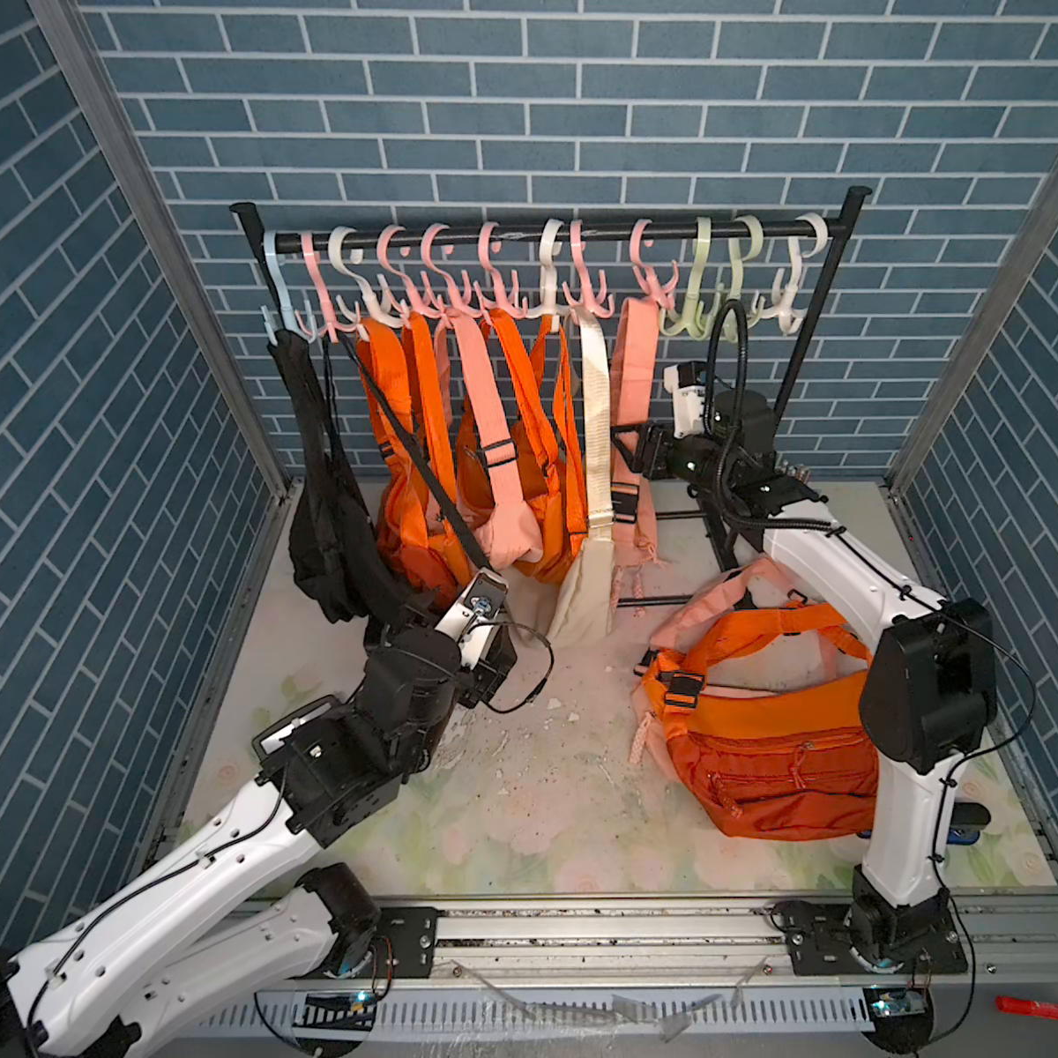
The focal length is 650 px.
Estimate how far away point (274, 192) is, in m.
0.867
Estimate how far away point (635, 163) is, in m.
0.837
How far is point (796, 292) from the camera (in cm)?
75.4
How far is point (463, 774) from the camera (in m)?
0.884
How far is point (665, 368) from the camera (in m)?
0.807
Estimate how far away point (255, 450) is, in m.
1.175
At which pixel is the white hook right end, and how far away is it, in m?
(784, 307), 0.769 m
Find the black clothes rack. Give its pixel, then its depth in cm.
(271, 241), 64.4 cm
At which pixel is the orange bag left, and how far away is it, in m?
(420, 532), 0.882 m
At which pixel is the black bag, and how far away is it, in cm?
(337, 563), 83.8 cm
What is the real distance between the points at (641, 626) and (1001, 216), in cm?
76.8
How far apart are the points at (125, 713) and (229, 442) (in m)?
0.478
